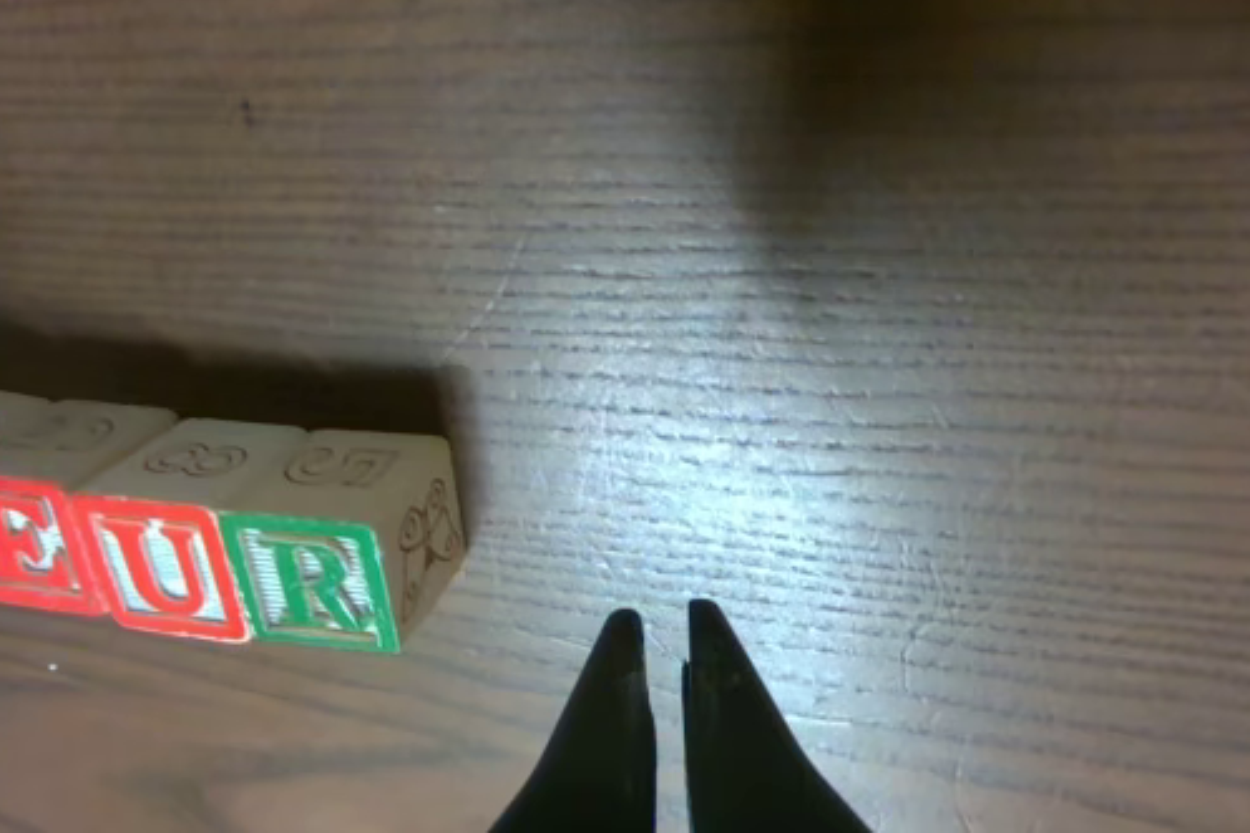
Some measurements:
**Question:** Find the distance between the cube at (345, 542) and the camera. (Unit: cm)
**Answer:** It's 13.4 cm away.

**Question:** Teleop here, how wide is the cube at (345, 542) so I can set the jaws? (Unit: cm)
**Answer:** 4.2 cm or so.

